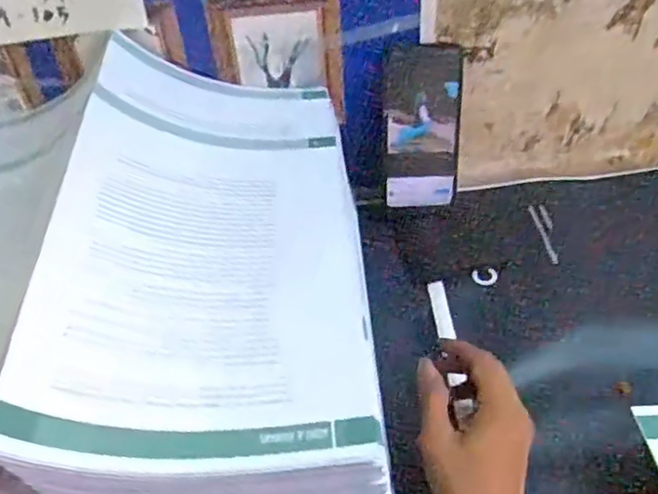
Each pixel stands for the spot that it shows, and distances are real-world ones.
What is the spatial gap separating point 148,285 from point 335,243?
15.1cm

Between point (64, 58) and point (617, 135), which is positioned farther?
point (617, 135)

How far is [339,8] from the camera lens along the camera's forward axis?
0.583m

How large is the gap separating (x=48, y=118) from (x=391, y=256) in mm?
368

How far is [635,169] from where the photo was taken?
0.704 metres

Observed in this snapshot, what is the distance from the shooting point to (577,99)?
0.663 meters

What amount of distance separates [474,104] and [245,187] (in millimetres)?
290

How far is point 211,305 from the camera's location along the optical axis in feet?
1.373

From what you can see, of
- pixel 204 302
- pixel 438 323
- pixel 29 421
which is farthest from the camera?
pixel 438 323

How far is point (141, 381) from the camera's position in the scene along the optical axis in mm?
370

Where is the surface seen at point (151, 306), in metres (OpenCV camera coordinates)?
(-0.114, 0.039, 0.403)

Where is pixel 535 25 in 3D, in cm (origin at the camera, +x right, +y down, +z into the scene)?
(19.9, -21.3, 60.5)

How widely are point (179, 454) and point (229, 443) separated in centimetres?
2.9

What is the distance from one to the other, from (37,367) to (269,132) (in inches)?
11.63

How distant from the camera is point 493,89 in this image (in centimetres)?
65.1

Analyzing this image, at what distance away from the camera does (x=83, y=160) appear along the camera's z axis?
1.476ft

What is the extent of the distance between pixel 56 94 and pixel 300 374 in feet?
1.338

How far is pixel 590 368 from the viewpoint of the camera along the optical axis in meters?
0.527

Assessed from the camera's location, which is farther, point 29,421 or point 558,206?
point 558,206

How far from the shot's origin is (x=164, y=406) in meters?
0.365

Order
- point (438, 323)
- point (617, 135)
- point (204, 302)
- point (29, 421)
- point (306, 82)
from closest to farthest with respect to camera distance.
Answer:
point (29, 421), point (204, 302), point (438, 323), point (306, 82), point (617, 135)

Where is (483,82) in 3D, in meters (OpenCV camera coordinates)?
(0.158, -0.169, 0.644)

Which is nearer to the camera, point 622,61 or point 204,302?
point 204,302
